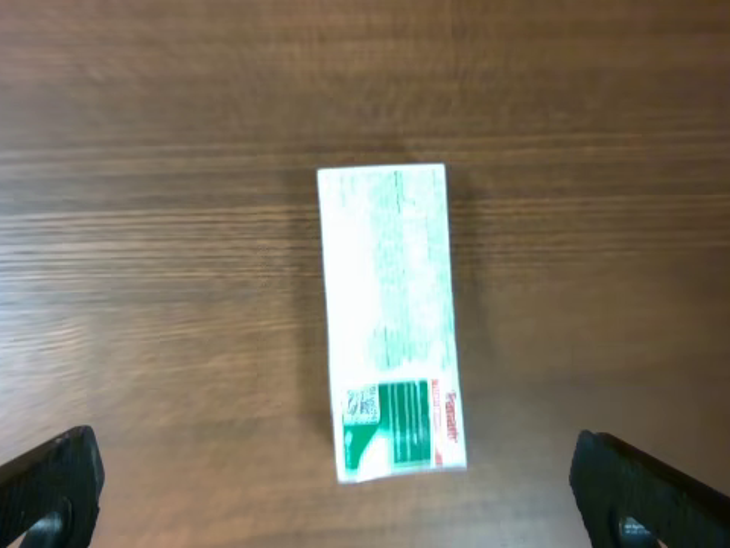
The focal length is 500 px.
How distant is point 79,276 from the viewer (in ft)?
0.667

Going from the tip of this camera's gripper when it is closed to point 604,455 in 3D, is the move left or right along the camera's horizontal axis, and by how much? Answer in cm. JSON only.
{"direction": "right", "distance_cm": 4.5}

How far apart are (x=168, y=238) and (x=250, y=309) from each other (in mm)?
47

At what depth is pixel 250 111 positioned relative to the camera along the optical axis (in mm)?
216

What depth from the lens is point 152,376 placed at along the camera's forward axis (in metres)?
0.205

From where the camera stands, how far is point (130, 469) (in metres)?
0.203

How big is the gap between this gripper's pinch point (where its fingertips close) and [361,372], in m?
0.095

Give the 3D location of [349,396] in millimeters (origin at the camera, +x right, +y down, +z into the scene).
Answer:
(-6, 47, 189)

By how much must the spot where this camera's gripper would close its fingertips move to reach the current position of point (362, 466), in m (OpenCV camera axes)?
(0.002, 0.039, 0.093)

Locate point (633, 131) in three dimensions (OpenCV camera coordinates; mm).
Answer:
(129, -68, 239)

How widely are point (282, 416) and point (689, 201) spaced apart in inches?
8.57

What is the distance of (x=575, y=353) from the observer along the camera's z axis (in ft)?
0.755

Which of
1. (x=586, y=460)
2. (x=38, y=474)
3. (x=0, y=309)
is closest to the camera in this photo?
(x=38, y=474)

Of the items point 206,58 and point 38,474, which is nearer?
point 38,474

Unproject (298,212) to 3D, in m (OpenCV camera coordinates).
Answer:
(-0.029, -0.027, 0.217)

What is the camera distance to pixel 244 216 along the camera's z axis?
21.3 centimetres

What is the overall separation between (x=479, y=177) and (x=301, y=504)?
16.5 centimetres

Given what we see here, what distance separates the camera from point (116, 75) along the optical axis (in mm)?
209

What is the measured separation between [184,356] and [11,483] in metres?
0.142

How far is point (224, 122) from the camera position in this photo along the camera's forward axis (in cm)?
21.4

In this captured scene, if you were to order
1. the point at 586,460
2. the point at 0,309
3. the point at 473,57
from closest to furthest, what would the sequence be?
the point at 586,460, the point at 0,309, the point at 473,57

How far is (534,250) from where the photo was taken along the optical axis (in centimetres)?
23.0

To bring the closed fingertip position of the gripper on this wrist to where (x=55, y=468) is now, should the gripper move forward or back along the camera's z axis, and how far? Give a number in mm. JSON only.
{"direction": "back", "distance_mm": 18}

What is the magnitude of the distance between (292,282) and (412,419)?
76 mm

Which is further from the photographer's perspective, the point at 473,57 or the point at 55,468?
the point at 473,57

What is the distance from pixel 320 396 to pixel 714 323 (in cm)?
19.1

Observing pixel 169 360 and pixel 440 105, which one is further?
pixel 440 105
